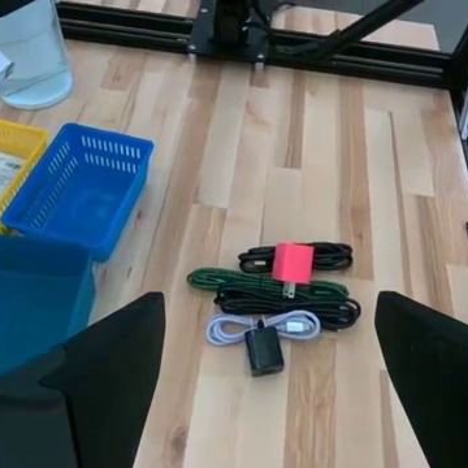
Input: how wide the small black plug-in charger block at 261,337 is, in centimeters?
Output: Best guess: 3.1 centimetres.
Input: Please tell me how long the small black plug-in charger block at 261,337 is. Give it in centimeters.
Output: around 4.6 centimetres
